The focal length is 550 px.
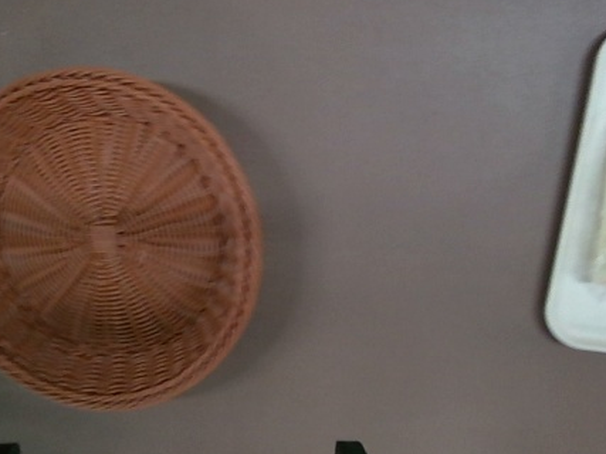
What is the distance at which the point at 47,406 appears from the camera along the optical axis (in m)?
0.529

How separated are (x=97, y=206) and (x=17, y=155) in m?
0.082

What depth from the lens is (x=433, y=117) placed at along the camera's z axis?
465mm

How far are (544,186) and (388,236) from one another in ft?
0.433

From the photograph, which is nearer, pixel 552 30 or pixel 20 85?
pixel 20 85

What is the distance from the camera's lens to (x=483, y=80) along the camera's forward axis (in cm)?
45.8

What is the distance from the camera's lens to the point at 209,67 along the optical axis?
0.466 meters

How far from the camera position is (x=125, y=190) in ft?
1.557

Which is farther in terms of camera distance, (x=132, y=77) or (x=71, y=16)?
(x=71, y=16)

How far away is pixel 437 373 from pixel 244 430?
0.187 meters

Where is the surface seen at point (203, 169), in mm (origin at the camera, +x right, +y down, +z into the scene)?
(-84, -48, 459)

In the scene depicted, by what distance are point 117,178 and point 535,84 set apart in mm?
357

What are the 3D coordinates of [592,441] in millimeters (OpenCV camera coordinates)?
(253, 189, 505)

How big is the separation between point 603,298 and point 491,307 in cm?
8.9

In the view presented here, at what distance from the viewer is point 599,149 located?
0.460 meters

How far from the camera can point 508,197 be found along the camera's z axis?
47.3 centimetres

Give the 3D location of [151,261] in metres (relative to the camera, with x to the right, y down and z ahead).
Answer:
(-0.137, 0.031, 0.485)

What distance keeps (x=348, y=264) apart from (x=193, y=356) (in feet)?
0.511

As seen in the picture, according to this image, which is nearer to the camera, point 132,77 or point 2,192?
point 132,77

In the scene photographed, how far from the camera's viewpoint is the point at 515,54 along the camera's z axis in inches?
17.85

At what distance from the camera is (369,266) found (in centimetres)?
48.9
